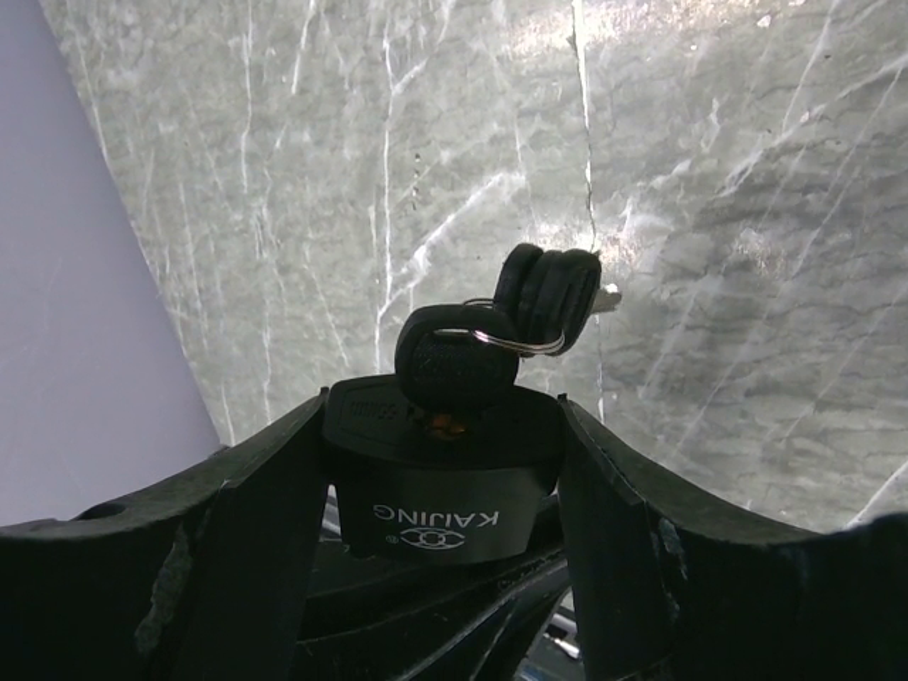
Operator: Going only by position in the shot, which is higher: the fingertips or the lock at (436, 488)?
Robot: the fingertips
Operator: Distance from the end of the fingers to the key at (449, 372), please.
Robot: approx. 0.031 metres
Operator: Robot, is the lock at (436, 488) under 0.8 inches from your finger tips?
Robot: no
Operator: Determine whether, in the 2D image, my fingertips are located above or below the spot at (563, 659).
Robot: above
